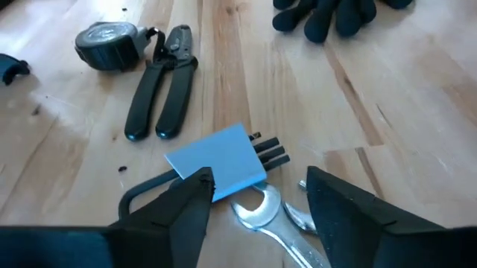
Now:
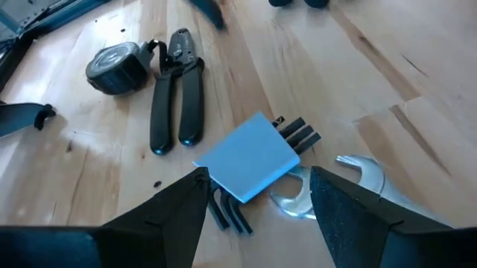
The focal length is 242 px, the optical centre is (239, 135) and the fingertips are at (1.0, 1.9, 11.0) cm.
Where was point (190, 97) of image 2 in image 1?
[176, 92]
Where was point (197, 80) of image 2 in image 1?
[187, 77]
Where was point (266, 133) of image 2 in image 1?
[241, 144]
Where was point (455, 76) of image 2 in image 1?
[415, 135]
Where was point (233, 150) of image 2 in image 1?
[206, 153]
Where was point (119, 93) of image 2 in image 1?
[105, 70]
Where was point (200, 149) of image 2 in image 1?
[174, 144]
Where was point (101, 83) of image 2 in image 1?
[90, 55]
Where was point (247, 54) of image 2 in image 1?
[240, 66]
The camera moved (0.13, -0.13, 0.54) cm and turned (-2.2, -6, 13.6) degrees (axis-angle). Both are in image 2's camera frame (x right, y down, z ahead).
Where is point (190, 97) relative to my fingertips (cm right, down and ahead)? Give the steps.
In image 1: (176, 92)
Lens distortion: small
Without the rotation = (176, 92) rotated by (2.2, 6, -13.6) degrees = (193, 96)
Disparity in x = 193 - 190 = 3 px, too small to triangulate
Depth by eye ≈ 20.6 cm
Right of the camera = (x - centre x) * depth / focal length = (190 - 239) * 20.6 / 242 = -4.2 cm
Down from the camera = (y - centre y) * depth / focal length = (97 - 135) * 20.6 / 242 = -3.2 cm
Offset = (right, down, depth) - fingertips = (-4.2, -3.2, 20.6) - (1.0, 1.9, 11.0) = (-5.2, -5.1, 9.6) cm
If I closed now, would that point be between the fingertips? no
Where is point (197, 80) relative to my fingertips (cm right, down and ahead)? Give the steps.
In image 1: (187, 77)
Lens distortion: small
Without the rotation = (187, 77) rotated by (2.2, 6, -13.6) degrees = (199, 79)
Disparity in x = 199 - 197 = 2 px, too small to triangulate
Depth by eye ≈ 21.5 cm
Right of the camera = (x - centre x) * depth / focal length = (197 - 239) * 21.5 / 242 = -3.7 cm
Down from the camera = (y - centre y) * depth / focal length = (80 - 135) * 21.5 / 242 = -4.9 cm
Offset = (right, down, depth) - fingertips = (-3.7, -4.9, 21.5) - (1.0, 1.9, 11.0) = (-4.7, -6.8, 10.5) cm
If I closed now, would that point be between the fingertips? no
